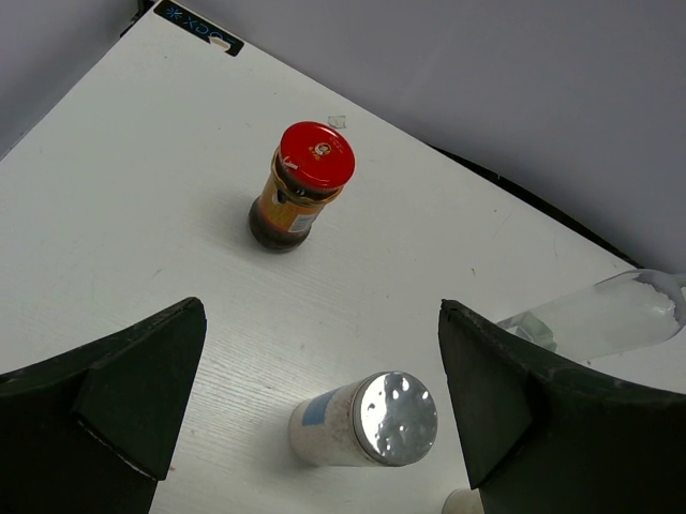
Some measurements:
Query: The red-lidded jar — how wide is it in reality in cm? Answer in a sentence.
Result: From the image, the width of the red-lidded jar is estimated at 5.5 centimetres.
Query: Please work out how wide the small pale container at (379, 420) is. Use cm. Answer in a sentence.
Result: Edge to edge, the small pale container at (379, 420) spans 5.6 centimetres.
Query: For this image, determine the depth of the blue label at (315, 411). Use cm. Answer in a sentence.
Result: By my estimate, the blue label at (315, 411) is 32.9 centimetres from the camera.
